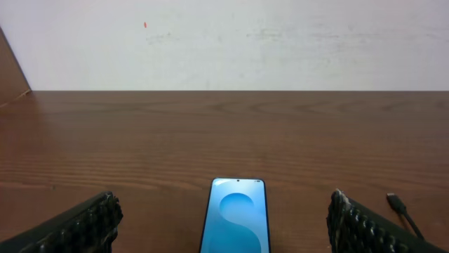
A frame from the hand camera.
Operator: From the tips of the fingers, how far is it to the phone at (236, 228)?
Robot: The phone at (236, 228) is 7.1 inches away.
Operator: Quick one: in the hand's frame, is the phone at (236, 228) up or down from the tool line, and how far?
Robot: Shift 5.7 inches down.
